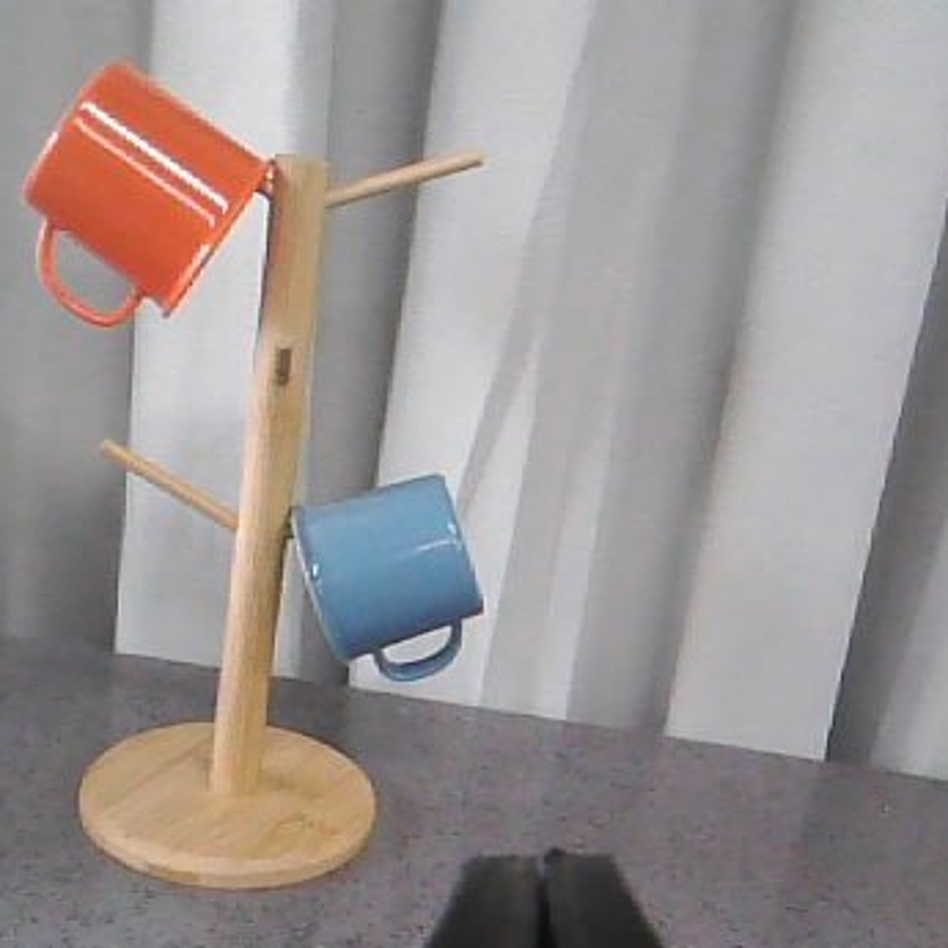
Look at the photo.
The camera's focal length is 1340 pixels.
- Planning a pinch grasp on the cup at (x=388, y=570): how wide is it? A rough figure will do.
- 7 centimeters
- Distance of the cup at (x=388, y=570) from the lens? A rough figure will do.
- 55 centimeters
